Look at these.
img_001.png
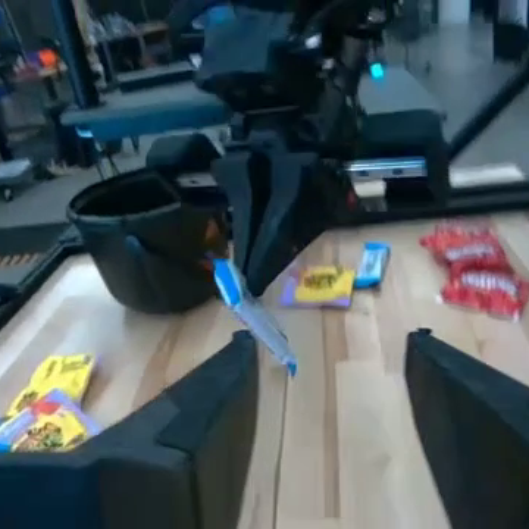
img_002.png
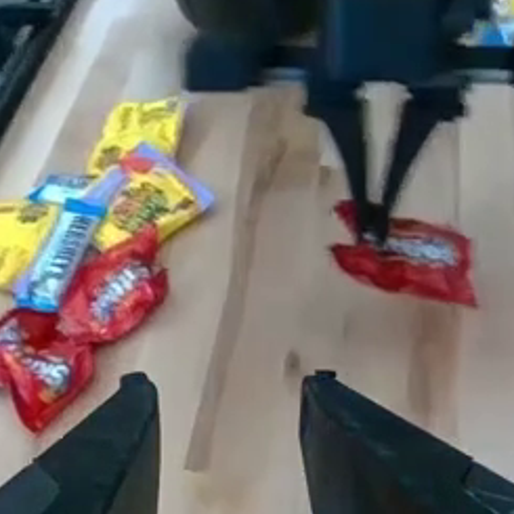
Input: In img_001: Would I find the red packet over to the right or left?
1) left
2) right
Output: 2
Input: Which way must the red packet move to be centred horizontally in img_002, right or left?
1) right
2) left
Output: 1
